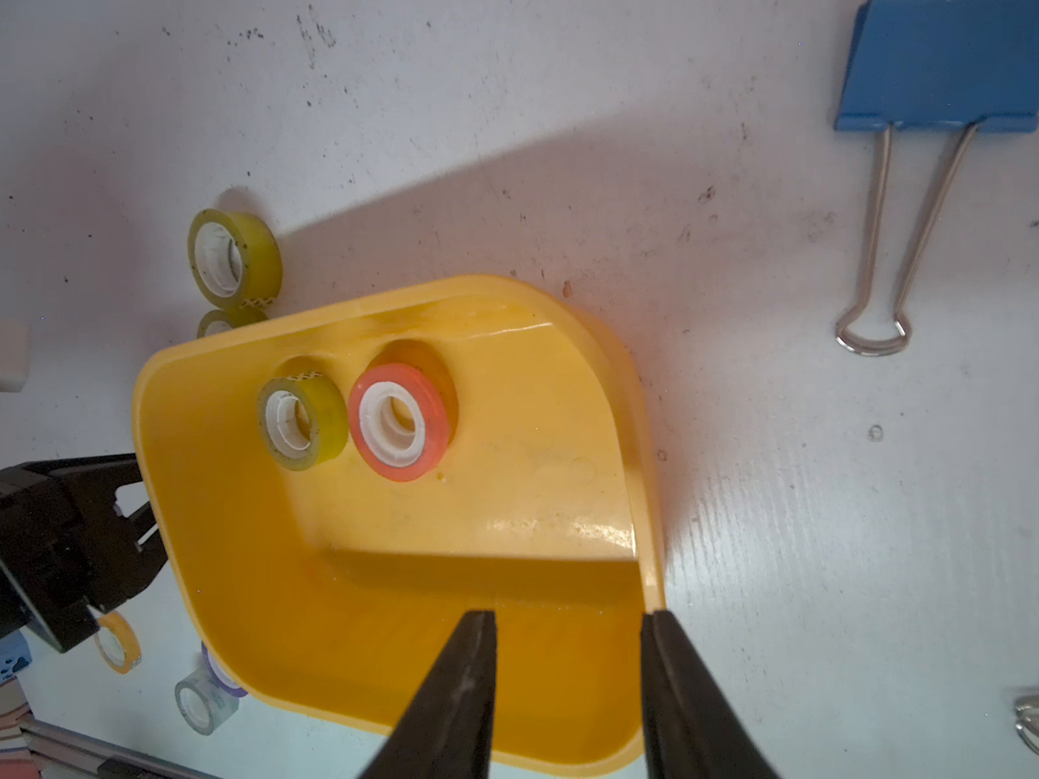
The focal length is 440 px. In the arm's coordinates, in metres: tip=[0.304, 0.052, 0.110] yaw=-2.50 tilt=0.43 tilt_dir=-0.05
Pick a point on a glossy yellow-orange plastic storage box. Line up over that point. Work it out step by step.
Glossy yellow-orange plastic storage box: pixel (335, 566)
Spot straight below the gripper: (662, 468)
Gap right in the picture ~ -0.198 m
Gap up in the picture ~ -0.087 m
Picture right, in the arm's axes = (cos(yaw), sin(yaw)) = (cos(-2.50), sin(-2.50)) = (-0.801, -0.598)
Picture up, in the arm's axes = (-sin(yaw), cos(yaw)) = (0.598, -0.801)
Move = gap right * picture right + gap up * picture up = -0.198 * (-0.801, -0.598) + (-0.087) * (0.598, -0.801) = (0.107, 0.188) m
Target = tip + move = (0.304, 0.052) + (0.107, 0.188) = (0.411, 0.240) m
Length of the move = sqrt(0.107**2 + 0.188**2) = 0.216 m
Lined up before the move (within 0.02 m)? 0.216 >= 0.02, so no
